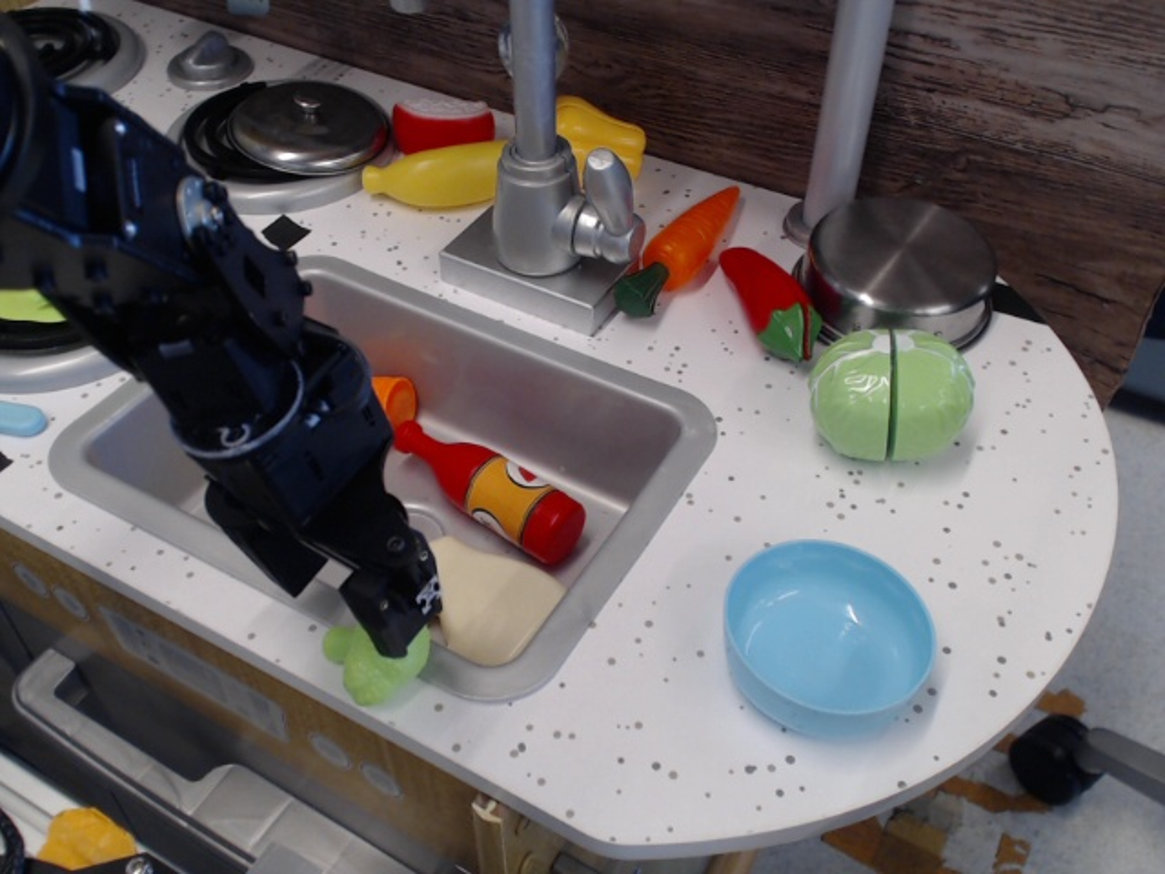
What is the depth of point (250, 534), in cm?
38.1
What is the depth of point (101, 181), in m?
0.233
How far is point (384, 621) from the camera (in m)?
0.351
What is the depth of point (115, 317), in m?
0.298
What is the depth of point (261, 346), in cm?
30.4
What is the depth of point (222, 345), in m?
0.285
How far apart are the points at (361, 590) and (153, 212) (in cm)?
14.0
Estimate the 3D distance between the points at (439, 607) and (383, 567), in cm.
5.0
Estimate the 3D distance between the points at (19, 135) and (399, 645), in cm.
22.0
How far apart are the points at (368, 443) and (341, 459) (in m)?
0.012
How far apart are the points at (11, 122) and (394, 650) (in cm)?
22.3
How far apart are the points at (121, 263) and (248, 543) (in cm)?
16.1
